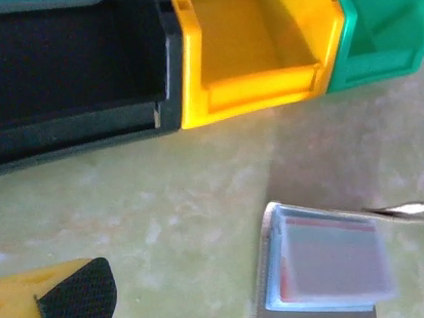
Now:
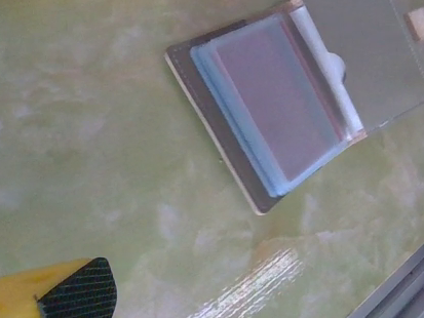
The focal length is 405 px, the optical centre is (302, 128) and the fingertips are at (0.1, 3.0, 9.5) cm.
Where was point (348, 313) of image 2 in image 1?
out of view
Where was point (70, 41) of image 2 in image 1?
[208, 174]
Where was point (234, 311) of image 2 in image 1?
out of view
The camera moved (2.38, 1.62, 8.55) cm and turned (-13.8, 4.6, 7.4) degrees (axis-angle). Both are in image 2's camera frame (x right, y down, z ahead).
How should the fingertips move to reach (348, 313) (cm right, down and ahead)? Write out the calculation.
Same point in image 1: out of view, so can't triangulate
Depth ≈ 25.5 cm
Right of the camera = (x - centre x) * depth / focal length = (348 - 302) * 25.5 / 405 = 2.9 cm
Down from the camera = (y - centre y) * depth / focal length = (313 - 128) * 25.5 / 405 = 11.6 cm
Offset = (right, down, depth) - fingertips = (2.9, 11.6, 25.5) - (0.1, 3.0, 9.5) = (2.8, 8.6, 16.0) cm
Is that point where the fingertips would close? no
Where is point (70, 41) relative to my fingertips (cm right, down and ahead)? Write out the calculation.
Same point in image 1: (208, 174)
Lens distortion: small
With the camera's turn undone = (208, 174) rotated by (13.8, -4.6, -7.4) degrees = (174, 90)
Disparity in x = 174 - 70 = 104 px
Pixels from centre = 174 - 302 = -128 px
Depth = (focal length * move right - pixels from centre * move ahead) / disparity = (405 * 2.38 - (-128) * 8.55) / 104 = (963.9 - (-1094.4)) / 104 = 2058.3 / 104 = 19.8 cm
Right of the camera ≈ -11.6 cm
Down from the camera ≈ -4.3 cm
Offset = (right, down, depth) - fingertips = (-11.6, -4.3, 19.8) - (0.1, 3.0, 9.5) = (-11.7, -7.3, 10.3) cm
Is that point where the fingertips would close? no
